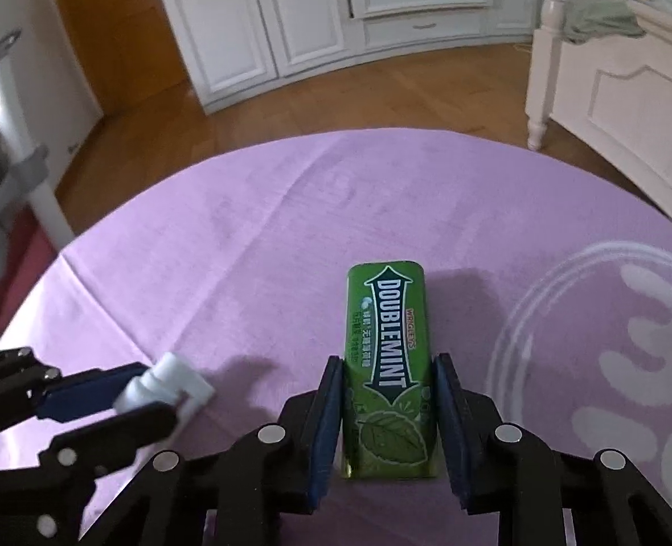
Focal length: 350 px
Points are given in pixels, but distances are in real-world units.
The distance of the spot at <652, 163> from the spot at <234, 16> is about one hundred eighty-two centimetres.
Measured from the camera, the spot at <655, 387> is nine centimetres away.
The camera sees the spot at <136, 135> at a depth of one hundred eighty-eight centimetres.
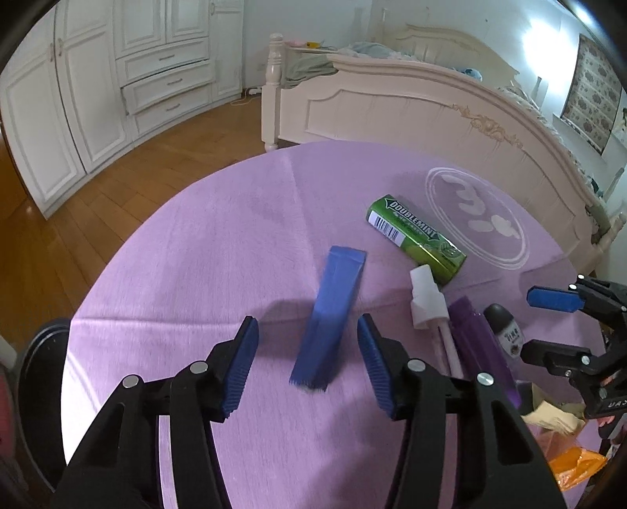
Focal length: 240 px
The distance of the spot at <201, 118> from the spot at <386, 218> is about two hundred thirteen centimetres.
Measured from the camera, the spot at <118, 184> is one hundred six centimetres away.
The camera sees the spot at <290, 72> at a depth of eighty-three centimetres.
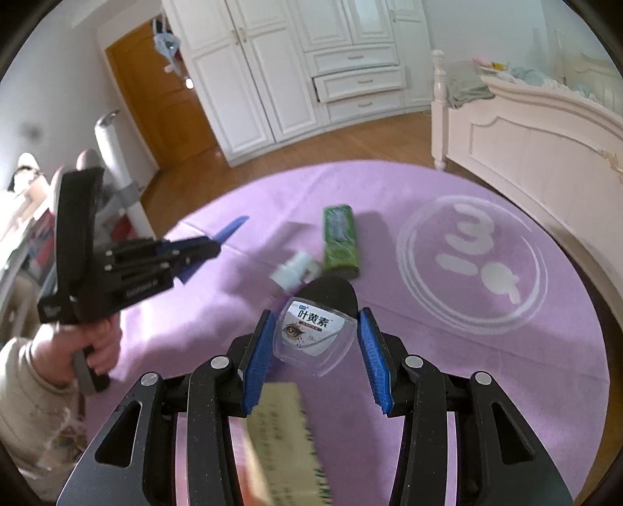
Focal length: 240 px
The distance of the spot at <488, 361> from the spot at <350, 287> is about twelve centimetres.
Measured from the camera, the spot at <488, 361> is twelve centimetres away.
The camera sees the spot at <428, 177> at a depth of twenty-six centimetres.
